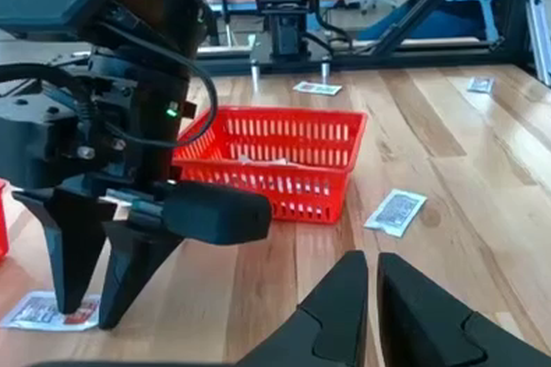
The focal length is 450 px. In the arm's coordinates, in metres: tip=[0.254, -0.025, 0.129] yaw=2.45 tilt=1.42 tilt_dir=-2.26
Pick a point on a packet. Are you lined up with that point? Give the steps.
Packet: pixel (45, 313)
Spot straight below the gripper: below the picture
Offset right in the picture ≈ -0.202 m
Offset up in the picture ≈ 0.130 m
Picture right, in the arm's axes = (cos(yaw), sin(yaw)) = (cos(2.45), sin(2.45)) = (-0.770, 0.638)
Picture up, in the arm's axes = (-sin(yaw), cos(yaw)) = (-0.638, -0.770)
Move = offset right · picture right + offset up · picture up = -0.202 · (-0.770, 0.638) + 0.130 · (-0.638, -0.770) = (0.073, -0.229) m
New position = tip + move = (0.254, -0.025) + (0.073, -0.229) = (0.327, -0.254) m
Length of the move = √(0.073² + (-0.229)²) = 0.240 m
Lined up (within 0.02 m)? 0.240 ≥ 0.02, so no
